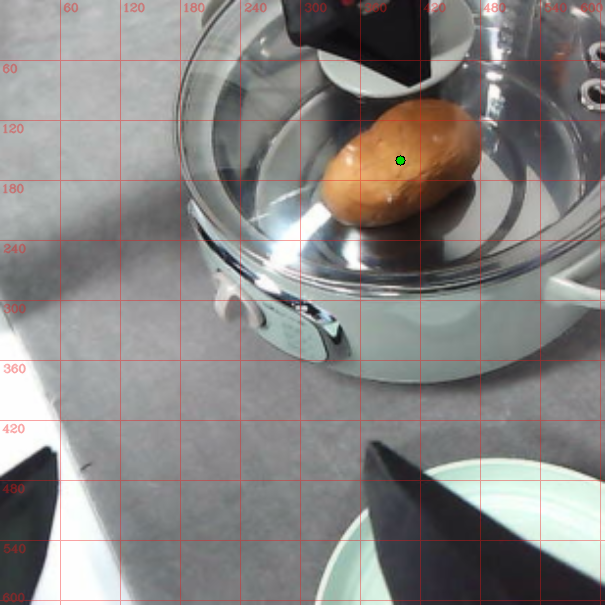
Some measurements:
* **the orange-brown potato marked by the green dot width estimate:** 5.8 centimeters
